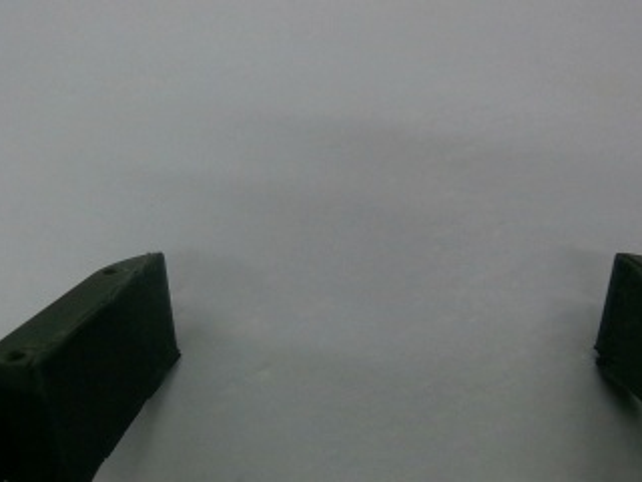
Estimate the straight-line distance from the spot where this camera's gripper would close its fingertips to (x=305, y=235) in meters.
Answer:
0.021

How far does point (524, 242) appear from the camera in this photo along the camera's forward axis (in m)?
0.108

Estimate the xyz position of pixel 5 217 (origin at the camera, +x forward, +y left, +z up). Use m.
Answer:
(0.120, 0.083, 0.006)

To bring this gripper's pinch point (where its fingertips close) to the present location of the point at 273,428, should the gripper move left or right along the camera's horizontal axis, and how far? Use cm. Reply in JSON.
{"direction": "left", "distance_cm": 2.6}

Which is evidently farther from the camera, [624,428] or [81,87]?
[81,87]

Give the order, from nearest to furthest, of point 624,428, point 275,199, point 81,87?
point 624,428 < point 275,199 < point 81,87

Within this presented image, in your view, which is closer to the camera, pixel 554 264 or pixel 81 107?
pixel 554 264

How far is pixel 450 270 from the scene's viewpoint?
0.106 meters

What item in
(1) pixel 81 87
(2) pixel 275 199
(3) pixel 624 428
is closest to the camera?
(3) pixel 624 428

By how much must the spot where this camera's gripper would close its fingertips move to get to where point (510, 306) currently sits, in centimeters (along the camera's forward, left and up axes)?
(-1.1, -2.9, -0.9)

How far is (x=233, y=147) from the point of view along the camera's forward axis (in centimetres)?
12.5

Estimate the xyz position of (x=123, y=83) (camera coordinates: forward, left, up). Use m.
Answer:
(0.139, 0.061, 0.049)

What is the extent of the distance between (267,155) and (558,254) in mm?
81

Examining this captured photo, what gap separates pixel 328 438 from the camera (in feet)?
0.298

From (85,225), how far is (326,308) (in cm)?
6.7

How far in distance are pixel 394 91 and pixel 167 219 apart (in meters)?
0.076

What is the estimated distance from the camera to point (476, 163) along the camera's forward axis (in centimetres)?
11.9

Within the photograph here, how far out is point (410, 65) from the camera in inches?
5.39

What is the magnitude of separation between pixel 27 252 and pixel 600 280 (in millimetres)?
143

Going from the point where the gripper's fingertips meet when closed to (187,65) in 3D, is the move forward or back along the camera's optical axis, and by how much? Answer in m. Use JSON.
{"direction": "forward", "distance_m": 0.030}

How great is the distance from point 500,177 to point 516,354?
0.048 meters

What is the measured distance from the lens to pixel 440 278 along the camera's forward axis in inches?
4.13

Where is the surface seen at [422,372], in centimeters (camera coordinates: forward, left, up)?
(9.6, -2.3, -2.9)

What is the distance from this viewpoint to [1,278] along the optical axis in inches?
4.41

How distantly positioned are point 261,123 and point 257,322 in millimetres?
59

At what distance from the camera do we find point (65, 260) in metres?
0.113

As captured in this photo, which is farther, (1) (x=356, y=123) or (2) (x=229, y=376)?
(1) (x=356, y=123)
